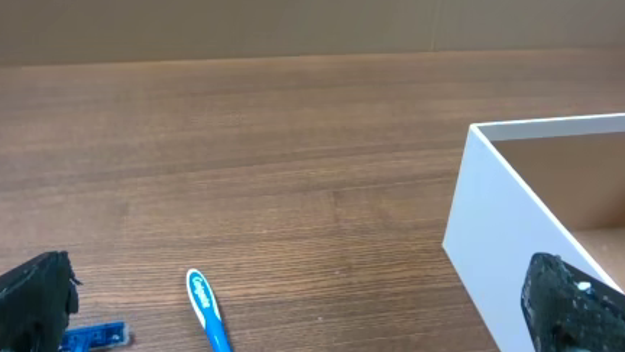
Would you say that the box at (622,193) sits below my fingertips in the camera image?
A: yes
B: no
B: no
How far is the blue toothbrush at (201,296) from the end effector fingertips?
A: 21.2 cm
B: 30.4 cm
A: 21.2 cm
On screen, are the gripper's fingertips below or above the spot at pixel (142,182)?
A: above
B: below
B: below
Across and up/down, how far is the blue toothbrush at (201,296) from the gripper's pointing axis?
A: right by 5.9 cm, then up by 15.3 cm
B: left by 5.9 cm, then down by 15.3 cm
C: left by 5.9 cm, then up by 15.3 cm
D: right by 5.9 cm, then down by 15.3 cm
B: left by 5.9 cm, then down by 15.3 cm
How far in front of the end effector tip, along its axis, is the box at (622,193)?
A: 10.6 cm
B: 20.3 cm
B: 20.3 cm
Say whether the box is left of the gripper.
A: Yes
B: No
B: No
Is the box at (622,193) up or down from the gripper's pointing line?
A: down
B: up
A: down
